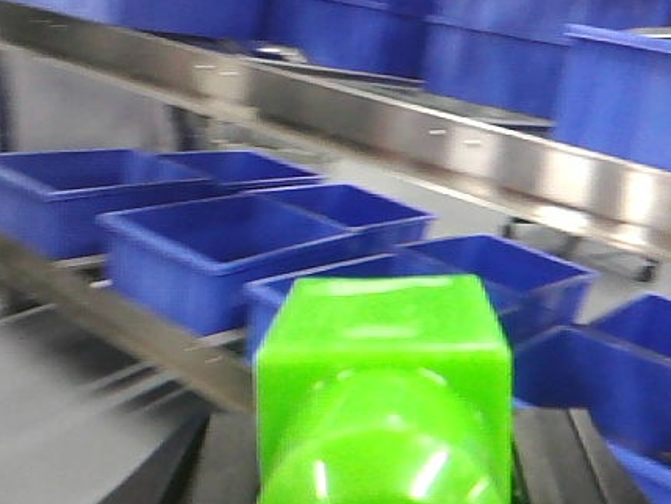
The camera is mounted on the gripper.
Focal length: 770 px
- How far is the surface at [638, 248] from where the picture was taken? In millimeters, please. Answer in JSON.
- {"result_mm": 932}
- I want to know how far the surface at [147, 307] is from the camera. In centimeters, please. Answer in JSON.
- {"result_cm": 183.4}
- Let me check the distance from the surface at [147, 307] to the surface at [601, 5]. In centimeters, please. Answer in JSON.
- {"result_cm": 117.8}
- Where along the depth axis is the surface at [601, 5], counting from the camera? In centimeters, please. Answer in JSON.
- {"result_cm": 126.0}
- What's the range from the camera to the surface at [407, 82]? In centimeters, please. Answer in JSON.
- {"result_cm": 147.5}
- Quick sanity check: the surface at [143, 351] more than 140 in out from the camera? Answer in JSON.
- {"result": false}
